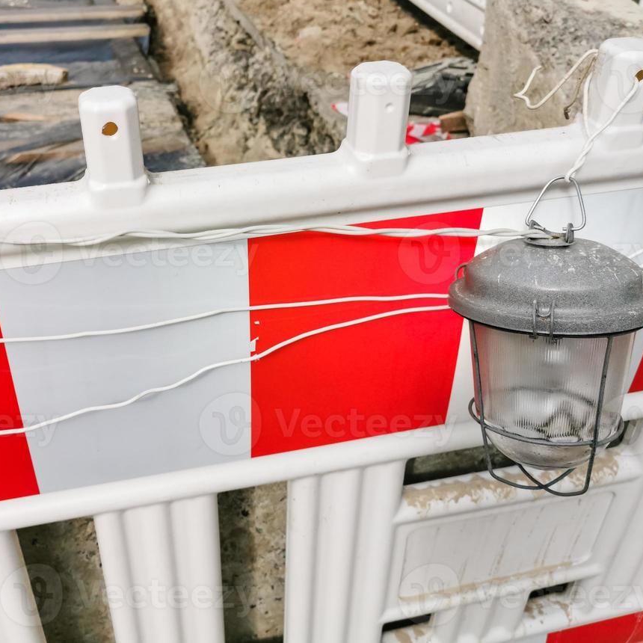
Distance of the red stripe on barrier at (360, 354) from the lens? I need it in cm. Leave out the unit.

97.7

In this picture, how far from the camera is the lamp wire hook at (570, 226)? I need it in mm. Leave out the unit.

833

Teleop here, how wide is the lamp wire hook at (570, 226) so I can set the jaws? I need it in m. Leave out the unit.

0.056

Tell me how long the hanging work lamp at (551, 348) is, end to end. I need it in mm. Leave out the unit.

301

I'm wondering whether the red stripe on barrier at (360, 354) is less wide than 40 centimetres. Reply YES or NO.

YES

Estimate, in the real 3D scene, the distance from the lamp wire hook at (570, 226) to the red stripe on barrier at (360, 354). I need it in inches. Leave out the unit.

10.5

